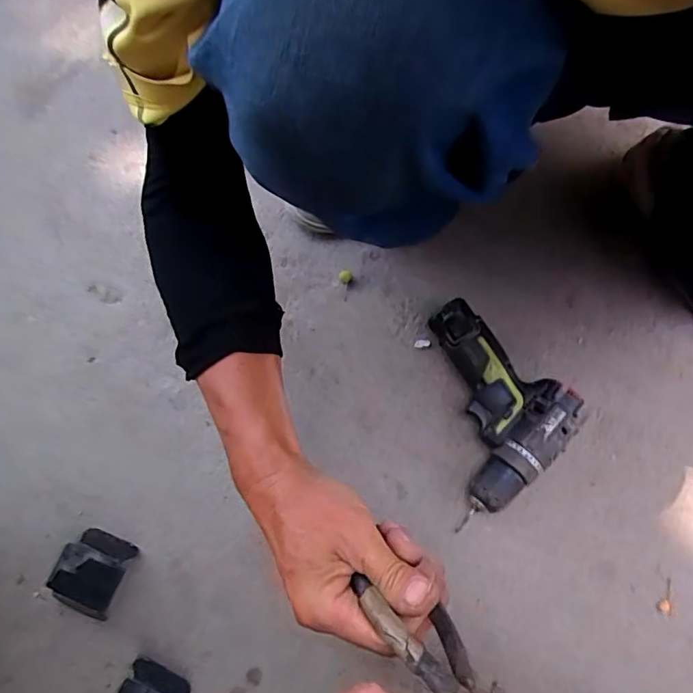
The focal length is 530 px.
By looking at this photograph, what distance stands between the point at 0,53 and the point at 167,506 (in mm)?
636

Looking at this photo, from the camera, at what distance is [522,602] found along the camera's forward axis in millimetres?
486

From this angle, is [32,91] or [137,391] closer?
[137,391]

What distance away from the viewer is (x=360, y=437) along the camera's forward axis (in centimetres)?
53.5

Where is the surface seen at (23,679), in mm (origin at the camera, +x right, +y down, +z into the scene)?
(-283, 292, 461)

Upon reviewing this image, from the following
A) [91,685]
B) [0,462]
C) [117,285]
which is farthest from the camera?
[117,285]

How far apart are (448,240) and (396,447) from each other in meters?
0.241

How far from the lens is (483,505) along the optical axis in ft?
1.623

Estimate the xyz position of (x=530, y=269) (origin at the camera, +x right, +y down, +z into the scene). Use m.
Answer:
(0.205, -0.086, 0.585)

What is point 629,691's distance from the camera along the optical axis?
46.2 cm

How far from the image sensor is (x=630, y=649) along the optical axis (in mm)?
474

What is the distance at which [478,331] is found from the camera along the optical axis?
521 mm

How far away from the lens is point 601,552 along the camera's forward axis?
504 mm

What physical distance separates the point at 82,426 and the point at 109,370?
0.205 ft

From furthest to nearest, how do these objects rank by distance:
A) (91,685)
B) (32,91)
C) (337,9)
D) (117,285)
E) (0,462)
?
1. (32,91)
2. (117,285)
3. (0,462)
4. (91,685)
5. (337,9)

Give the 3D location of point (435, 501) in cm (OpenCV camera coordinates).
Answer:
(8.8, 15.3, 51.7)

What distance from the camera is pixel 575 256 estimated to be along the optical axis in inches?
23.14

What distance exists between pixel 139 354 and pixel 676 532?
0.580 m

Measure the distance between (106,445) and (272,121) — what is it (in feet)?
1.404

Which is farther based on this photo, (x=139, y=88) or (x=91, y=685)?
(x=91, y=685)

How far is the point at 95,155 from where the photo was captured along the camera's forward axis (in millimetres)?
649

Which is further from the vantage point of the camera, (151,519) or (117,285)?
(117,285)
